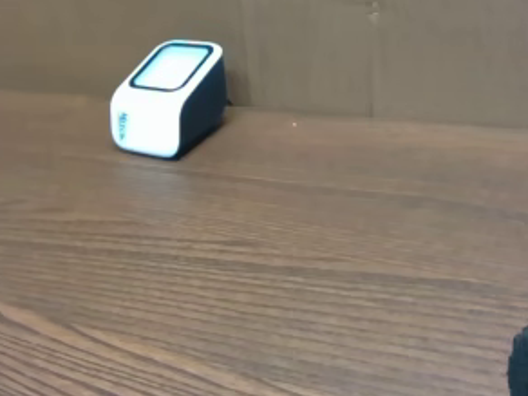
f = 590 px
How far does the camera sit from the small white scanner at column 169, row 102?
582 mm
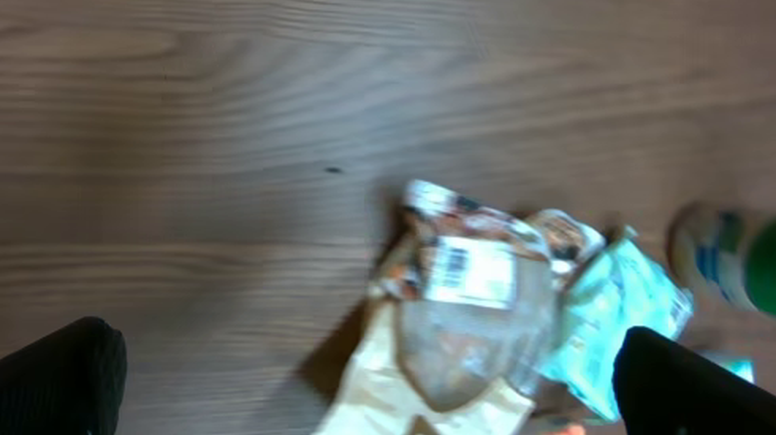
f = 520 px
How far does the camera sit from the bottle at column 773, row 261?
299 mm
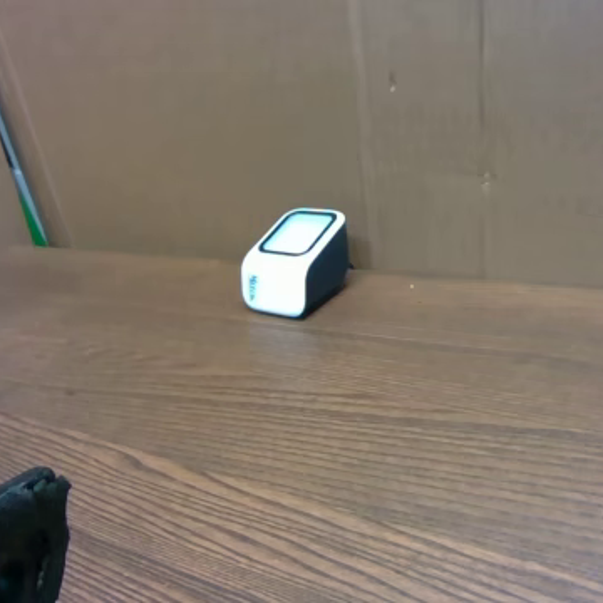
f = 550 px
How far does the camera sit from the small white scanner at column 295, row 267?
581 mm
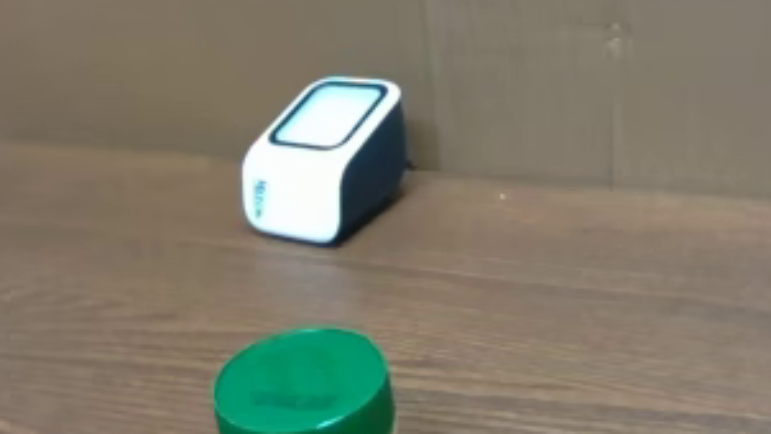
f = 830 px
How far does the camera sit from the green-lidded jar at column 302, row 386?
305 mm
